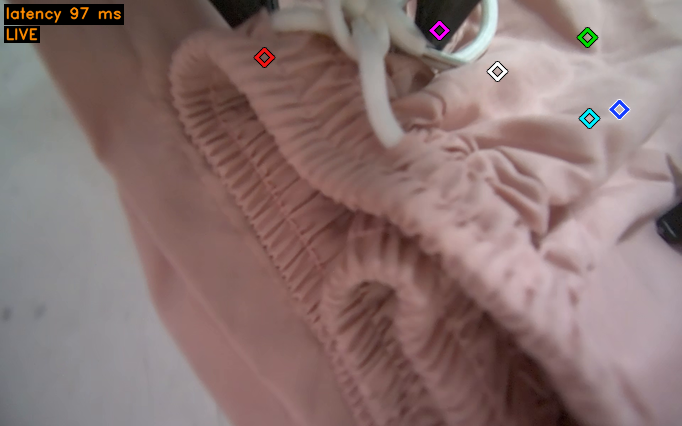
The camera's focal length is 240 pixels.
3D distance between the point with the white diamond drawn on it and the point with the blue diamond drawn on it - 2 inches
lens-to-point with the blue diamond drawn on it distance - 3 inches
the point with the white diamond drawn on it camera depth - 3 inches
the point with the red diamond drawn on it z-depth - 3 inches
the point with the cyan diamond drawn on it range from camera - 3 inches
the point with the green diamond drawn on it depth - 4 inches
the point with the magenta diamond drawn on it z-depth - 3 inches
